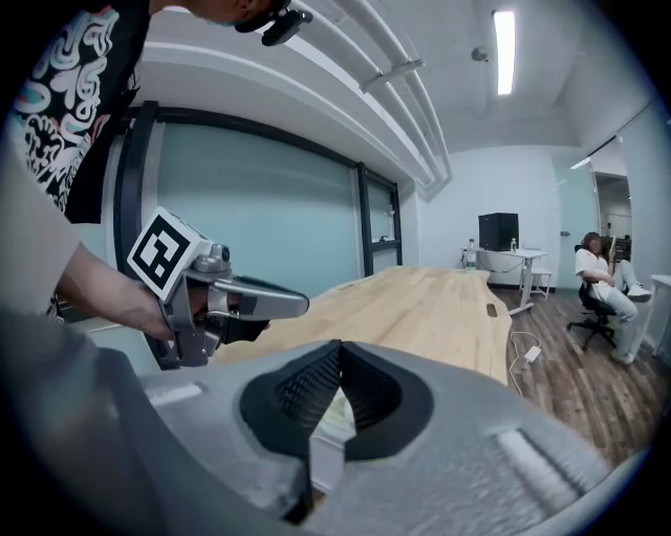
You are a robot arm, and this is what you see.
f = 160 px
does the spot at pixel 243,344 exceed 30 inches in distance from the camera Nope
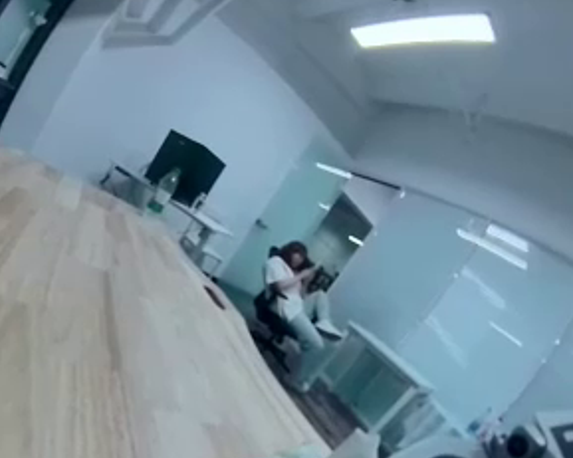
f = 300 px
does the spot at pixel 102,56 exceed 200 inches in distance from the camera Nope
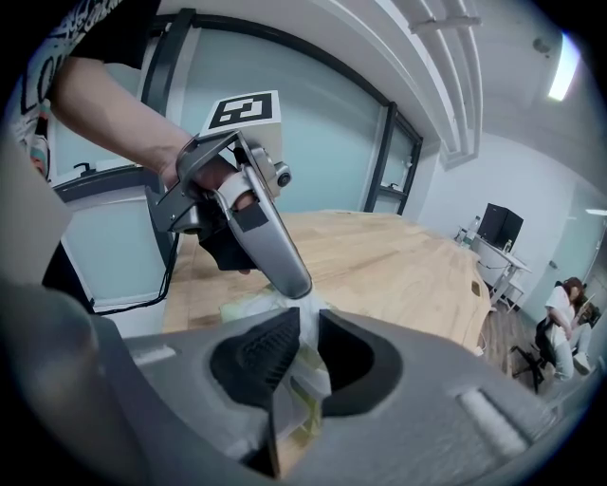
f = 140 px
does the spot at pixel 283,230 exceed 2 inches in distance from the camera Yep
